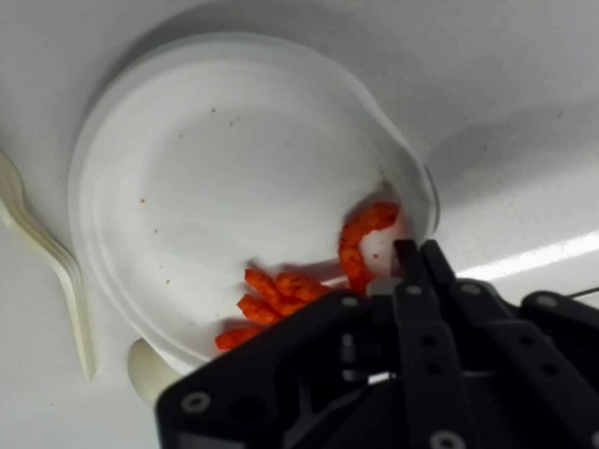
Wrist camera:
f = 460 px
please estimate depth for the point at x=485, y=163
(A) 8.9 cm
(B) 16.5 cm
B
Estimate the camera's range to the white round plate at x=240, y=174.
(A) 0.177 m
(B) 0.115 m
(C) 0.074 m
A
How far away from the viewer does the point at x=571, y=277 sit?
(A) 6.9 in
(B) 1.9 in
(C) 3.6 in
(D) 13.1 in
A
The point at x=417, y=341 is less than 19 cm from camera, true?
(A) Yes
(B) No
A
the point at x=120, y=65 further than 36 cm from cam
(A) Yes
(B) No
B
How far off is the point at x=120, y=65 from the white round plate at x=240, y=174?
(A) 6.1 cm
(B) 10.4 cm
A
